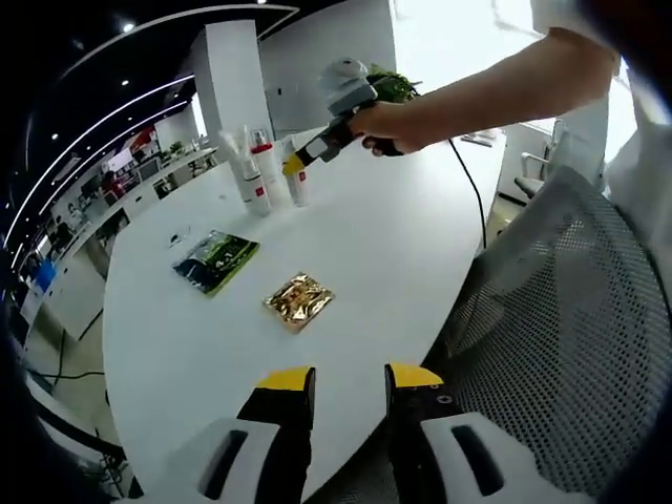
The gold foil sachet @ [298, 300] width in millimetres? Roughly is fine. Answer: Around 61 mm.
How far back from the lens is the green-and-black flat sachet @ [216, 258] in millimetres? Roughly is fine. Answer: Around 319 mm.
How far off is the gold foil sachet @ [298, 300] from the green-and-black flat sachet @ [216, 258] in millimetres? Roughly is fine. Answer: Around 182 mm.
